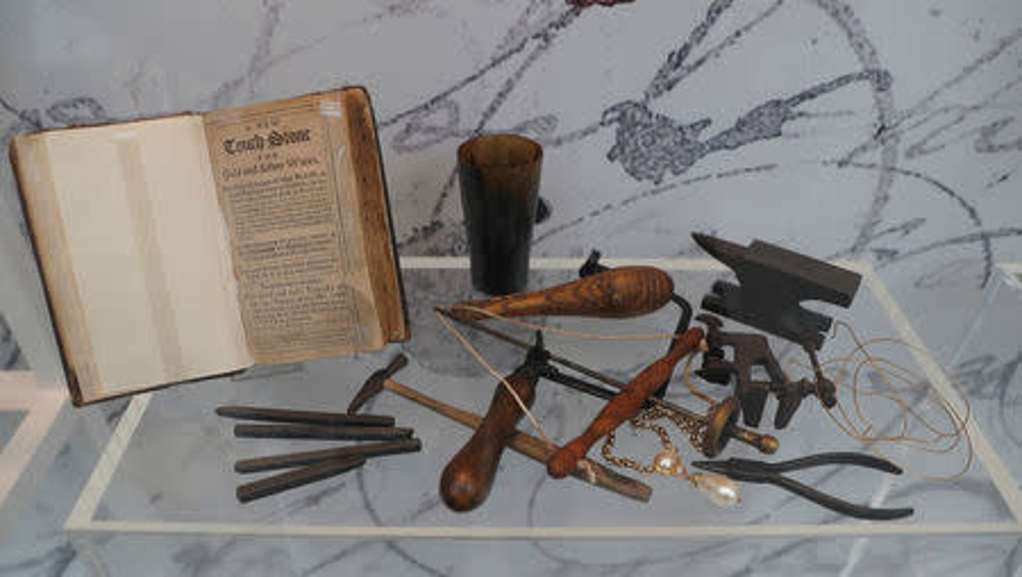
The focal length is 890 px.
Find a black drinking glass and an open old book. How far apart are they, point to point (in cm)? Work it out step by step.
Black drinking glass: pixel (500, 207), depth ≈ 59.1 cm
Open old book: pixel (212, 239), depth ≈ 55.4 cm
Gap across the image ≈ 18.0 cm
Depth gap = 59.1 - 55.4 = 3.7 cm
Total distance = √(gap across the image² + depth gap²) = √(18.0² + 3.7²) = 18.4 cm
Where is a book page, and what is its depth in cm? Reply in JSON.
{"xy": [137, 253], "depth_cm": 54.8}
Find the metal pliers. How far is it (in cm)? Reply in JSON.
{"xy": [807, 491], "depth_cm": 55.2}
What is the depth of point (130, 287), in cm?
55.2
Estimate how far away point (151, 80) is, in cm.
65.3
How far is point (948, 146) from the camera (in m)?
0.691
